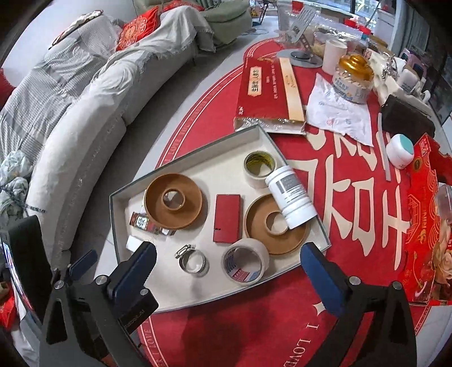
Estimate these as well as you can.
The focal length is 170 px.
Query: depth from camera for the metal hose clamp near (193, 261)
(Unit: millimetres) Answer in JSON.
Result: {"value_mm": 224}
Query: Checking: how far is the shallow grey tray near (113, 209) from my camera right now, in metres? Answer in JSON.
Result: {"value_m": 0.252}
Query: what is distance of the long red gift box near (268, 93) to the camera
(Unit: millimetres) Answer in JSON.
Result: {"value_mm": 295}
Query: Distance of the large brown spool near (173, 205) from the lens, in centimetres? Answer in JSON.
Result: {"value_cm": 24.0}
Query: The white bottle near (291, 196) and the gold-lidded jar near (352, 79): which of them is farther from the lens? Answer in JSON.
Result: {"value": "gold-lidded jar"}
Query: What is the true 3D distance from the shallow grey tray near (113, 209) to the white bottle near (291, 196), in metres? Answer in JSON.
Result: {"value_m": 0.275}
